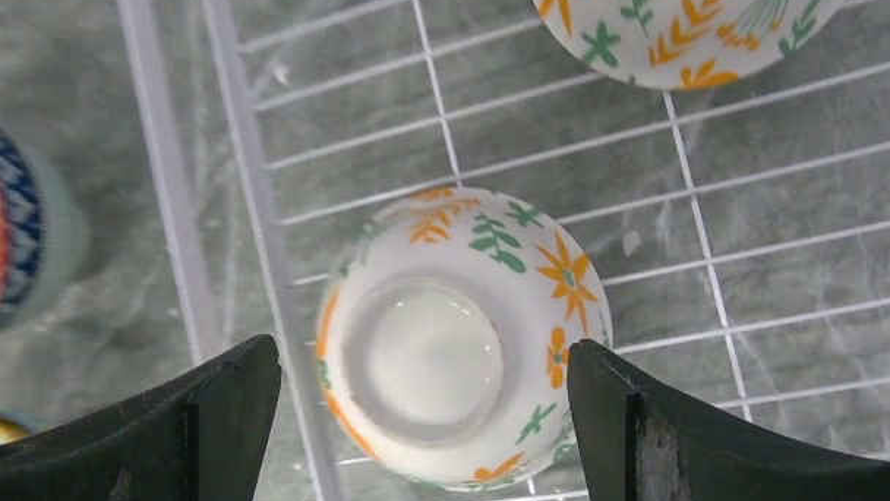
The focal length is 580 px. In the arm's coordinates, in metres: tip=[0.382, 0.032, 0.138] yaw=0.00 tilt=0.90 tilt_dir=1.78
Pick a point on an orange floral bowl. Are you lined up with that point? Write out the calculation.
Orange floral bowl: at (460, 298)
Going straight down, the gripper lands at: (457, 334)
Offset right in the picture ≈ 0.000 m
Offset up in the picture ≈ 0.011 m
Picture right, in the arm's axes = (cos(yaw), sin(yaw)) = (cos(0.00), sin(0.00)) = (1.000, 0.000)
Picture up, in the arm's axes = (-sin(yaw), cos(yaw)) = (0.000, 1.000)
Move = offset right × picture right + offset up × picture up = 0.000 × (1.000, 0.000) + 0.011 × (0.000, 1.000) = (0.000, 0.011) m
New position = tip + move = (0.382, 0.032) + (0.000, 0.011) = (0.382, 0.043) m
Length of the move = √(0.000² + 0.011²) = 0.011 m
Lined up (within 0.02 m)? 0.011 < 0.02, so yes
